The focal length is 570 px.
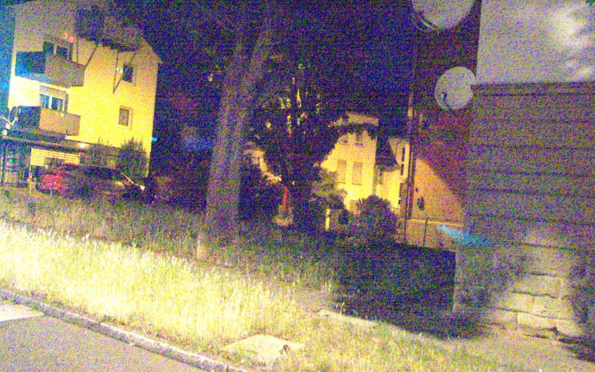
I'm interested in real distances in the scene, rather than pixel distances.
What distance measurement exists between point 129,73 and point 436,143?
2464 centimetres

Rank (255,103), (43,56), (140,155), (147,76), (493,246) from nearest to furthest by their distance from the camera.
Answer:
(493,246)
(255,103)
(43,56)
(140,155)
(147,76)

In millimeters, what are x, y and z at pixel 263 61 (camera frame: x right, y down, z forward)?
(-704, -2416, 11542)

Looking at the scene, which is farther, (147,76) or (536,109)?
(147,76)

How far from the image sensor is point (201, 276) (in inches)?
326

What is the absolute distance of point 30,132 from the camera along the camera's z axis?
2959cm

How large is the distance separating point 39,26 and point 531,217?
95.9ft

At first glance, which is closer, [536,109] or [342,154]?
[536,109]

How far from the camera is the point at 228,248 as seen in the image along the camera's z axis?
10.7 meters

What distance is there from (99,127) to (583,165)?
31.0m

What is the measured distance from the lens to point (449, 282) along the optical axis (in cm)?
1081

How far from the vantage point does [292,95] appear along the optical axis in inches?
888

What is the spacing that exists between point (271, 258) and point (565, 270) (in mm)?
5027

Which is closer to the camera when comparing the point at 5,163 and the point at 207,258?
the point at 207,258

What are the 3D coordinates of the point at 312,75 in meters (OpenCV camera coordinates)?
(0.48, -3.76, 20.30)

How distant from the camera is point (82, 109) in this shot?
32.5 metres

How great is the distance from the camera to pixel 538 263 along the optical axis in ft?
22.9

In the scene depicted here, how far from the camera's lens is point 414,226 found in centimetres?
2230

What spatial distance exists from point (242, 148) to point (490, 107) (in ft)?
19.6

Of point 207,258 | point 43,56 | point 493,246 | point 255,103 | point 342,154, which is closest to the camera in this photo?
point 493,246

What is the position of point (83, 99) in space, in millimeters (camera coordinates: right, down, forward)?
(-12445, -4822, 32543)

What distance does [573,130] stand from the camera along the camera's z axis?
6934 millimetres

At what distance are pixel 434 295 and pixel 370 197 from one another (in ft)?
105
